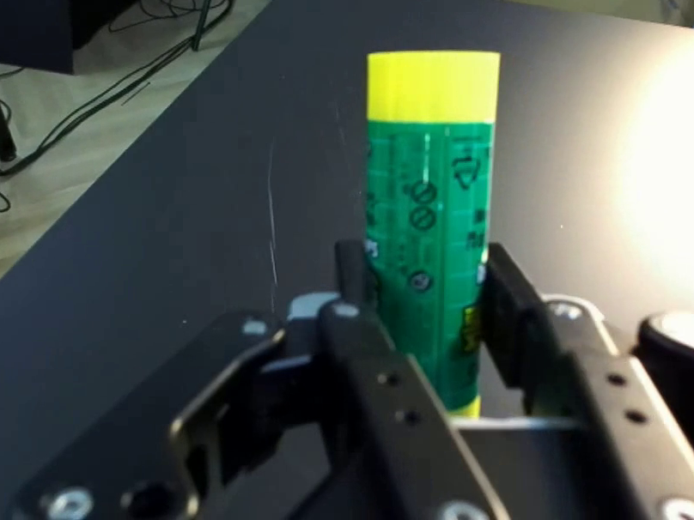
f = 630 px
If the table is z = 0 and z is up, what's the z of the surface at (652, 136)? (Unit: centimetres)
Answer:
Around 0.0 cm.
